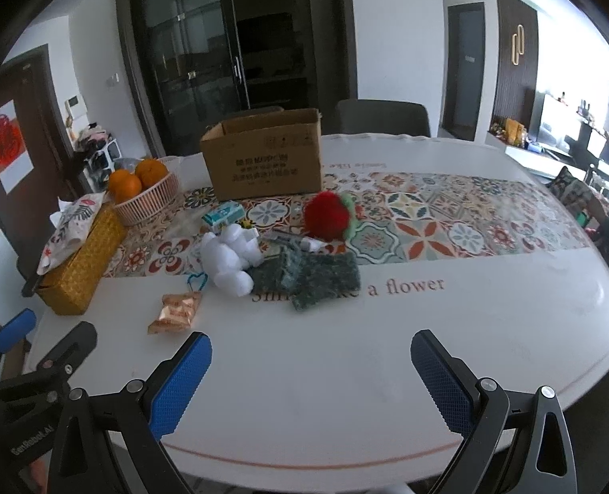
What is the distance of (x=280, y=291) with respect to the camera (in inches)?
12.78

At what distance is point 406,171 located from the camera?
54.7 centimetres

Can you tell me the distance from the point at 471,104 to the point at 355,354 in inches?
138.68

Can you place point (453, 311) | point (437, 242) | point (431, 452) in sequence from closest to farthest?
1. point (431, 452)
2. point (453, 311)
3. point (437, 242)

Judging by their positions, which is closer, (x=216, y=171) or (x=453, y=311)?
(x=453, y=311)

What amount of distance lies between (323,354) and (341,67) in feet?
5.828

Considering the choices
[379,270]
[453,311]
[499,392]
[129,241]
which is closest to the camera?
[499,392]

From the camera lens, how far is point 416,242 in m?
0.372

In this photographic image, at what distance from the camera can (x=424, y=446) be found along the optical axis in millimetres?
165

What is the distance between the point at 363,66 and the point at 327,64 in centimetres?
31.3

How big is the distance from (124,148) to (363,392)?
2206 millimetres

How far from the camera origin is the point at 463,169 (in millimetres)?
554

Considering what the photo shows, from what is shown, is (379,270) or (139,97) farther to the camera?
(139,97)

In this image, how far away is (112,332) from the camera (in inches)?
11.65

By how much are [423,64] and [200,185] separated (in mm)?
1520

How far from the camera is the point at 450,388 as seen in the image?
2.60 inches

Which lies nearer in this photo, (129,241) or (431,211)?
(431,211)

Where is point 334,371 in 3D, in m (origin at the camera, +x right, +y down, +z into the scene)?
(0.032, 0.136, 0.244)

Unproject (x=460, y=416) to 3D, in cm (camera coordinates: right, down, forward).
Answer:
(5.3, 5.6, 5.6)

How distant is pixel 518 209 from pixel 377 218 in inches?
15.13

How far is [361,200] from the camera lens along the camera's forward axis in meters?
0.468

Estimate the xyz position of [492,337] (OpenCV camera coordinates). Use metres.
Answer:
(0.247, 0.115, 0.236)

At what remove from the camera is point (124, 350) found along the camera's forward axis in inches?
10.77
